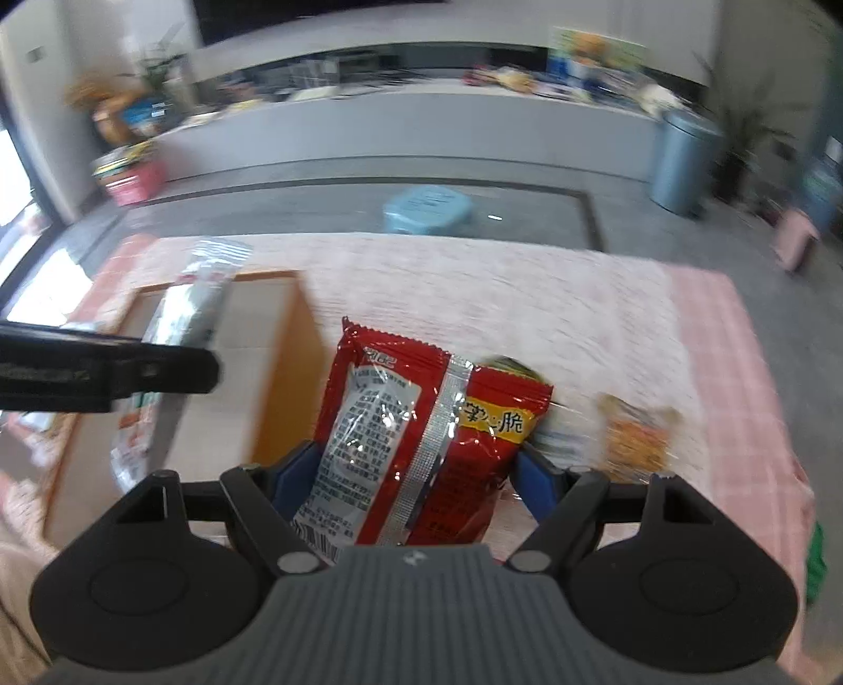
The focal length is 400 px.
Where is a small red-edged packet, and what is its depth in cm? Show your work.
Position in the image: (420, 431)
Edge pixels: (315, 433), (498, 489)
Size in the image = sqrt((498 - 315)^2 + (489 - 433)^2) = 191 px
Real size ≈ 6.6 cm
Depth = focal length * real size / size in the image = 400 * 6.6 / 191 = 13.8 cm
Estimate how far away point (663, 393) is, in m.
0.38
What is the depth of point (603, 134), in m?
1.30
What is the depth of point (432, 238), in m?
0.56
